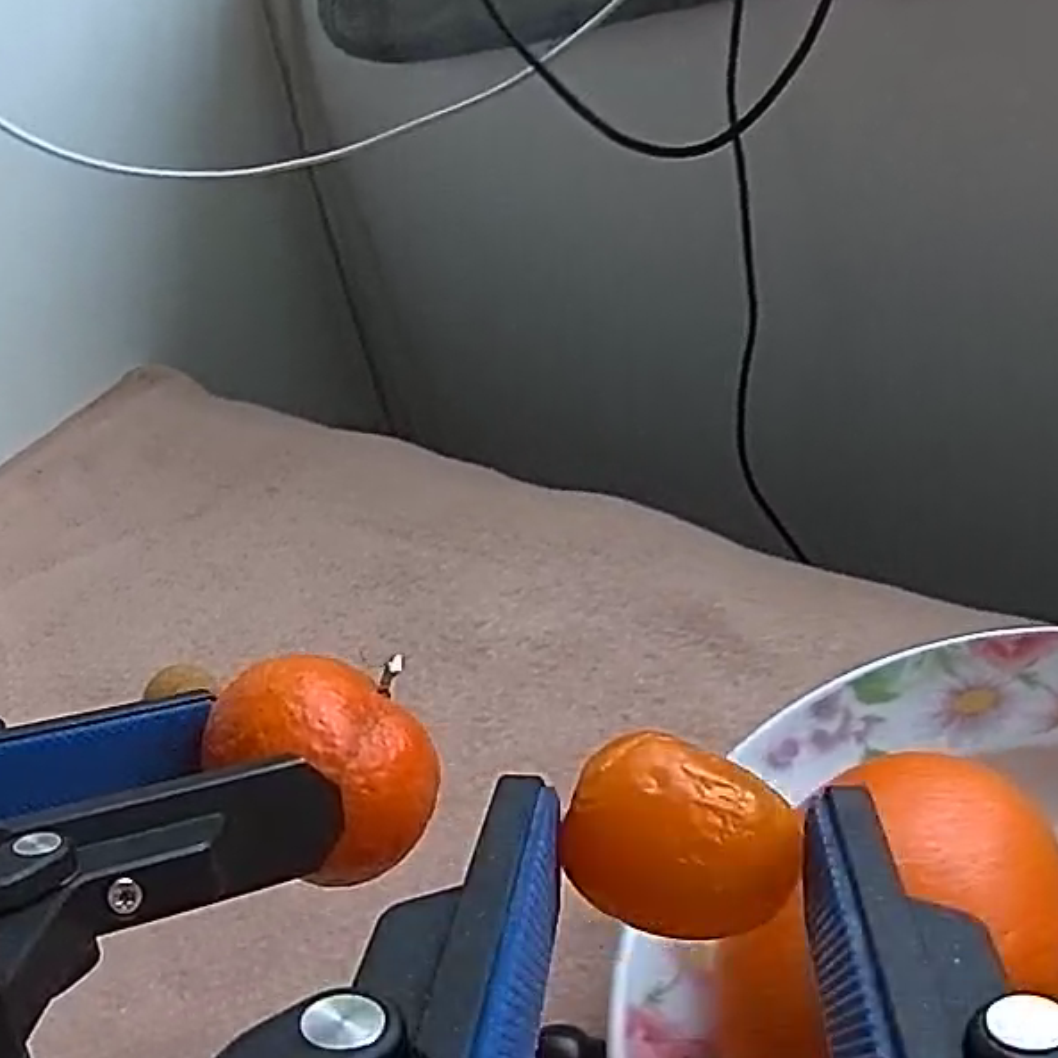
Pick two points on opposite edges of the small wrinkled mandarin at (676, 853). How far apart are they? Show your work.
True span ≈ 2.2 cm
Edge pixels: (642, 930), (721, 756)
Span in the image = √((721 − 642)² + (930 − 756)²) = 191 px
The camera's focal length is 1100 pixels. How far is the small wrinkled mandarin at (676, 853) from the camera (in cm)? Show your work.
Distance from the camera = focal length × true span / span in the image = 1100 × 2.2 / 191 = 12.7 cm
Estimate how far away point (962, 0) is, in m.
0.330
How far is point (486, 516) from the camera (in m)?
0.362
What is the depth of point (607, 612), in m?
0.319
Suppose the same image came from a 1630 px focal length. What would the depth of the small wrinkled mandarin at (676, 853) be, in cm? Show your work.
Distance from the camera = focal length × true span / span in the image = 1630 × 2.2 / 191 = 18.8 cm
